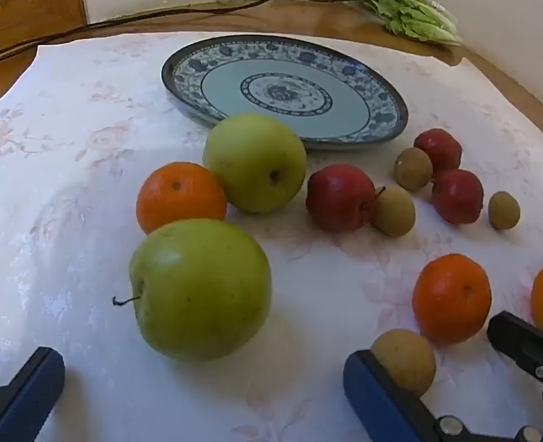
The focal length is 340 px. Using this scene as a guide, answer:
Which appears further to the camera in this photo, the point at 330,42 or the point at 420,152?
the point at 330,42

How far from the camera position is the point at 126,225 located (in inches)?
5.50

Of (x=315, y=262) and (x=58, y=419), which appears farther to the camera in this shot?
(x=315, y=262)

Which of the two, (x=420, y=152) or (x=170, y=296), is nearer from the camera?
(x=170, y=296)

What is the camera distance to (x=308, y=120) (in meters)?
0.213

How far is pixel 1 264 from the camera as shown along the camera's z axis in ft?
0.376

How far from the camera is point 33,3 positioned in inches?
11.70

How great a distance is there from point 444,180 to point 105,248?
0.176m

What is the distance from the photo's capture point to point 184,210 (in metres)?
0.121

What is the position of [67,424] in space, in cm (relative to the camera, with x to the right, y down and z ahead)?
(-6.4, 6.7, 8.2)

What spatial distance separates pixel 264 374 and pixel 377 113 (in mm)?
192

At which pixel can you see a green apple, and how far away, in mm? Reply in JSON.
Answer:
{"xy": [200, 288], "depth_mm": 87}

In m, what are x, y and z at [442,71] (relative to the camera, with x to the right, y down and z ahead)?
(0.229, -0.194, 0.372)

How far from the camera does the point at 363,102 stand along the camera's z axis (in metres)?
0.244

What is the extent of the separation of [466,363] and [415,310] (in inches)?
1.46

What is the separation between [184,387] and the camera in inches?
3.91

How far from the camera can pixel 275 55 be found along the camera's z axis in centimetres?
28.1

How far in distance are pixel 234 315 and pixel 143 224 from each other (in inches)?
2.29
